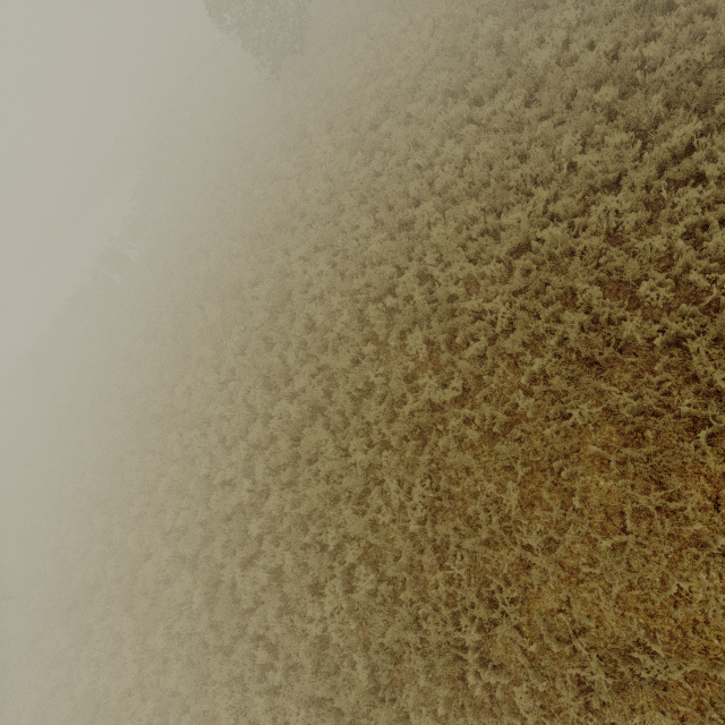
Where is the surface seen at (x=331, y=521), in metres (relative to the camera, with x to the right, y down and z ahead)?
(-0.73, 3.75, 8.53)

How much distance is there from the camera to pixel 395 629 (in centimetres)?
641

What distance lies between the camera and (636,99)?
7090 millimetres

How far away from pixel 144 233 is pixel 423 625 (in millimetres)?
30378

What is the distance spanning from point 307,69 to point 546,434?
68.6ft

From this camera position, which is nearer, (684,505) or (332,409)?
(684,505)

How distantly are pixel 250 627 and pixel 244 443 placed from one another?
4.48 metres

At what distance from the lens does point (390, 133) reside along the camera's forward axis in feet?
41.9

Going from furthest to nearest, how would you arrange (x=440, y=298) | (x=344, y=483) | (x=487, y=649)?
(x=440, y=298), (x=344, y=483), (x=487, y=649)

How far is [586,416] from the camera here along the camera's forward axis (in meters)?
6.12

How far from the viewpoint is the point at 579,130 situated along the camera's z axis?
8086mm

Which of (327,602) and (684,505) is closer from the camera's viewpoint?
(684,505)

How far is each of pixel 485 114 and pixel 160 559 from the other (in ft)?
53.3

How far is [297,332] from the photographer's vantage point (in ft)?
36.3

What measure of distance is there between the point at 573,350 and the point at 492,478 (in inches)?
111

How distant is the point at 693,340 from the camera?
19.0 feet

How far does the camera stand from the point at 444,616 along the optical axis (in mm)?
6445

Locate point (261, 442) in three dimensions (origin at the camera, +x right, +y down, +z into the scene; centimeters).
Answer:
(-303, 239, 1084)

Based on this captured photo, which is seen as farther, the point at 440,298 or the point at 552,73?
the point at 552,73

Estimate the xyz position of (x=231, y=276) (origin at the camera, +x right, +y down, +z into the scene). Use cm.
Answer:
(-556, -363, 1541)

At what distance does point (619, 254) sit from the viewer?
6.74 metres

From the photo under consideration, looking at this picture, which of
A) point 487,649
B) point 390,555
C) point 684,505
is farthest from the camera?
point 390,555

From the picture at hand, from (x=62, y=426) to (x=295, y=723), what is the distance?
20.9 meters
